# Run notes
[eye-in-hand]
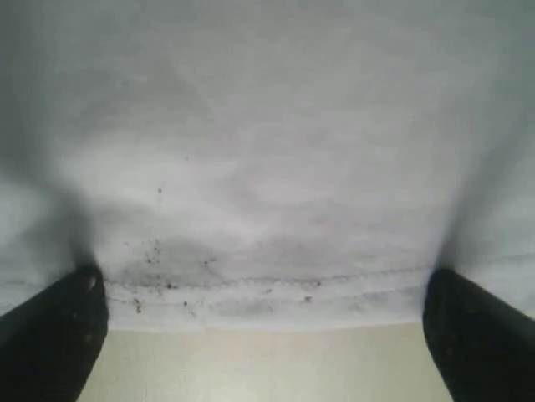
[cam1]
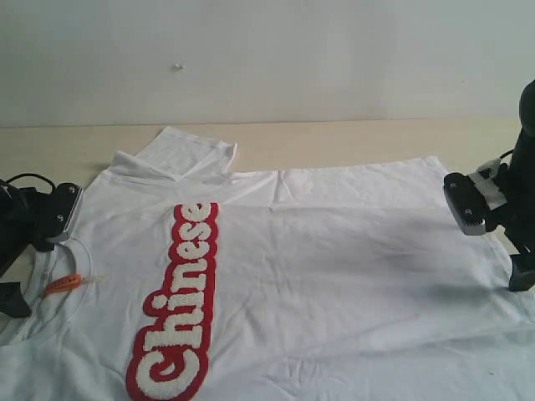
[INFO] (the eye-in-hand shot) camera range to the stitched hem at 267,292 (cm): 11.7
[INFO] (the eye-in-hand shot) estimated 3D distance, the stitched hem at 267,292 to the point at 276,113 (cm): 5.2
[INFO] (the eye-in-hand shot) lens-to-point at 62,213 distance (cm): 10.7
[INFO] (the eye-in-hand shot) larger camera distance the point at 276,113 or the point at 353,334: point at 353,334
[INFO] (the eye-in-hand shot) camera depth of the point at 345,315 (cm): 11.7
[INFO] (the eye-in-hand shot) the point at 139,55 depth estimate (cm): 8.8
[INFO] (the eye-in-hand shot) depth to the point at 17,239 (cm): 10.7
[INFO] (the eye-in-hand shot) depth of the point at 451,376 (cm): 10.7
